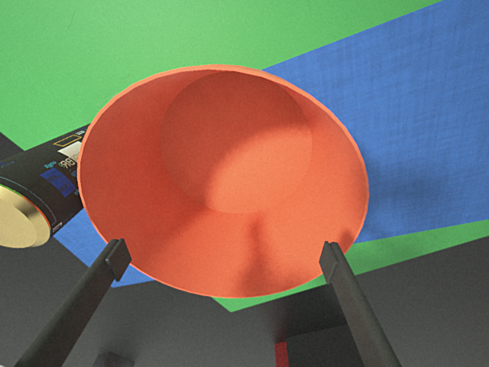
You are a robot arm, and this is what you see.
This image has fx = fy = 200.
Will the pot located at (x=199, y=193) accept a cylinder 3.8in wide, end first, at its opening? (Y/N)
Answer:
Y
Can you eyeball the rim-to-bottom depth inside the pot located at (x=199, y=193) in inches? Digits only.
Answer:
4.3
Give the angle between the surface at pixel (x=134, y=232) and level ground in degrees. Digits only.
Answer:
88
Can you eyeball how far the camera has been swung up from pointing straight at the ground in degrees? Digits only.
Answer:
32
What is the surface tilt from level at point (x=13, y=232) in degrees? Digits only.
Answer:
0
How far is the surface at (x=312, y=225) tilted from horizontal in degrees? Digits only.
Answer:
87
